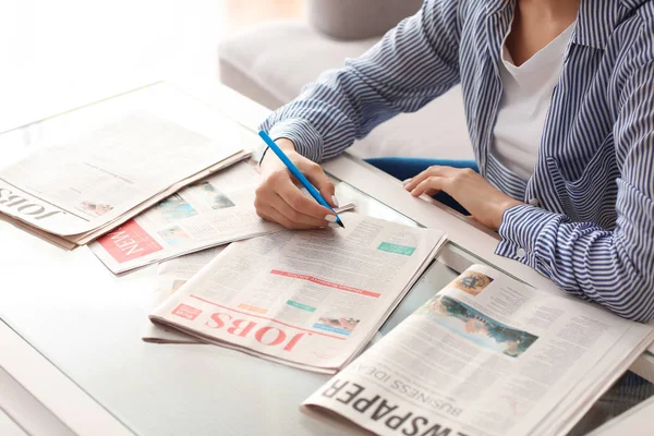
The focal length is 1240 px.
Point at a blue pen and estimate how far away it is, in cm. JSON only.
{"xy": [299, 174], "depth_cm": 144.4}
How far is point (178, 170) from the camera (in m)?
1.512
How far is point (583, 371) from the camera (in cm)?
120.0
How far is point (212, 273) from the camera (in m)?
1.327
